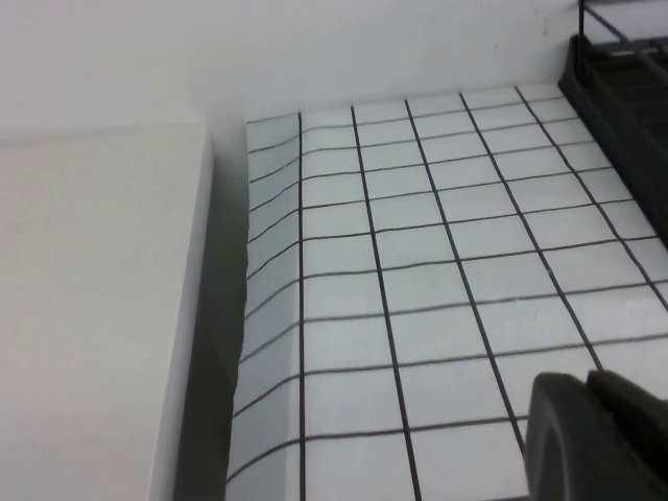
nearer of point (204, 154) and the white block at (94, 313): The white block at (94, 313)
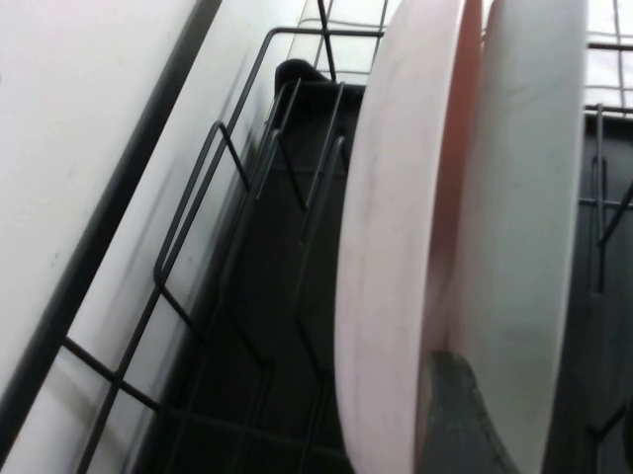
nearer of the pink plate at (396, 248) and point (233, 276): The pink plate at (396, 248)
